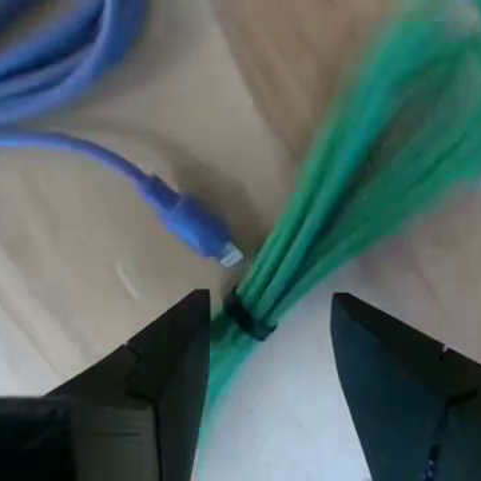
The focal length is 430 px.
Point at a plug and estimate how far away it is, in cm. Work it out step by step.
Pixel: (197, 226)
Opposite edges: (141, 183), (239, 260)
Size in the image = √((239 - 141)² + (260 - 183)²) = 125 px
True size ≈ 3.0 cm
Depth = focal length · true size / size in the image = 430 · 3.0 / 125 = 10.3 cm
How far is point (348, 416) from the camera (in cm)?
12.9
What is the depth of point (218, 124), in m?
0.098
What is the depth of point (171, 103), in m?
0.096
